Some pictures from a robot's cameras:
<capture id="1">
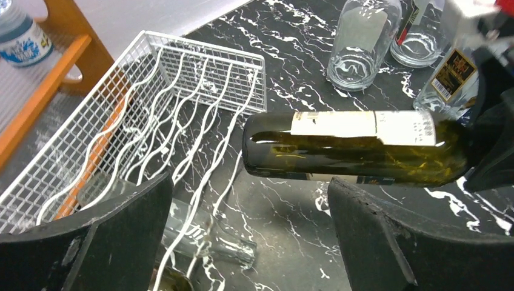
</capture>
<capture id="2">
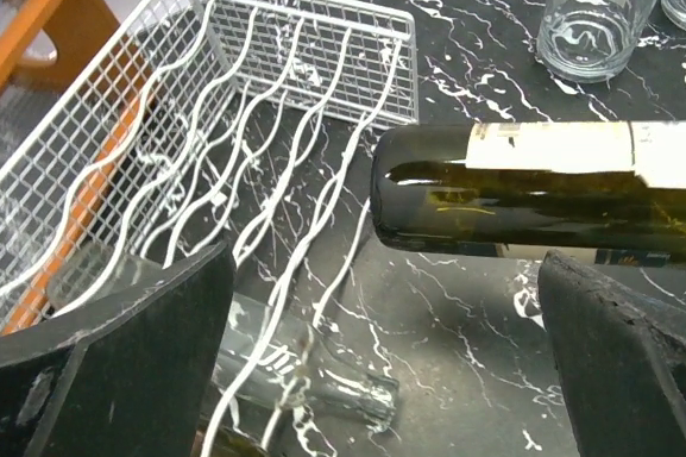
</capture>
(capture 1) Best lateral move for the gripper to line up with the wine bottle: right.
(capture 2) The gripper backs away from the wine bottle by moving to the left.
